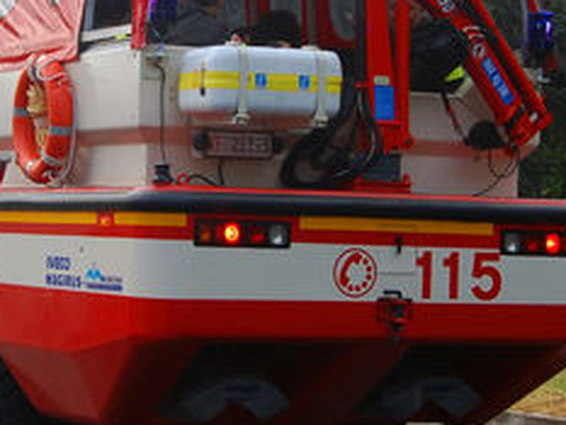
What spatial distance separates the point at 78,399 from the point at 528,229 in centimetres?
189

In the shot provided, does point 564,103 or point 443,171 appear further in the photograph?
point 564,103

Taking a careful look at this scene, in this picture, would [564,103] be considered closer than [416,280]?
No

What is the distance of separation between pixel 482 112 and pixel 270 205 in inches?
60.2

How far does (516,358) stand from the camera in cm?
726

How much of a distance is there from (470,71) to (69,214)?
192 centimetres

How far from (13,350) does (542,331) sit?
2112 mm

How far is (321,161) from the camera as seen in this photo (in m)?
6.94

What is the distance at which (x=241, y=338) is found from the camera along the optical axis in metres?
6.33

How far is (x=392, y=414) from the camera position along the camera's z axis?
709 centimetres

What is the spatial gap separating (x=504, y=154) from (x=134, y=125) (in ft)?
5.87

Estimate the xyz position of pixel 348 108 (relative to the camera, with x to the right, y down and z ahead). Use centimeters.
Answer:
(26, -42, 705)

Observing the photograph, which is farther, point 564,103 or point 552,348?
point 564,103

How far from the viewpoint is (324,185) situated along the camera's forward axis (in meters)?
6.92

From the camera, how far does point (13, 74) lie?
7480mm

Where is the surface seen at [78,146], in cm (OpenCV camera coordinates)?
(-81, -26, 694)

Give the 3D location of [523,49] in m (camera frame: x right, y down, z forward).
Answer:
(1.06, -0.72, 7.77)

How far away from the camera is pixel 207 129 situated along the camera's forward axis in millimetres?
6640

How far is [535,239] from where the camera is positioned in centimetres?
699

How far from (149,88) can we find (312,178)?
2.55 ft

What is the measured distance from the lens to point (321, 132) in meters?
6.90
